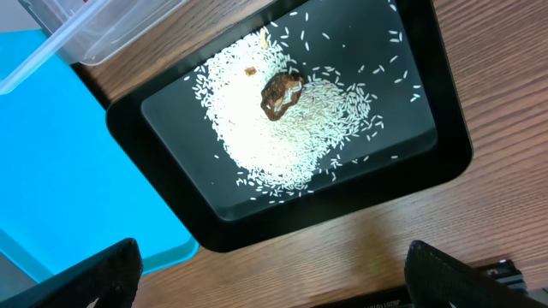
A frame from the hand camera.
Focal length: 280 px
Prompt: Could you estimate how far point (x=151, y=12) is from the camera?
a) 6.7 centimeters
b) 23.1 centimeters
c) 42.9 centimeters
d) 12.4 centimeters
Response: b

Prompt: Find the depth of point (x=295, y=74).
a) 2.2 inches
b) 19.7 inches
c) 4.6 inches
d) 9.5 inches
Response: d

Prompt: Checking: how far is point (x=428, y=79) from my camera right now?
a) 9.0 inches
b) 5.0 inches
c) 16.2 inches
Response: a

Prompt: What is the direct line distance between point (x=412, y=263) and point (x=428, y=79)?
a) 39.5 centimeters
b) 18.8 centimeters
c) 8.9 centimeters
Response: b

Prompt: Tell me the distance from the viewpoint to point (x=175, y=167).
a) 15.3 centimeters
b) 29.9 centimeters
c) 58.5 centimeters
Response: b

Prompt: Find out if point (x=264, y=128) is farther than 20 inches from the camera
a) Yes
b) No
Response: b

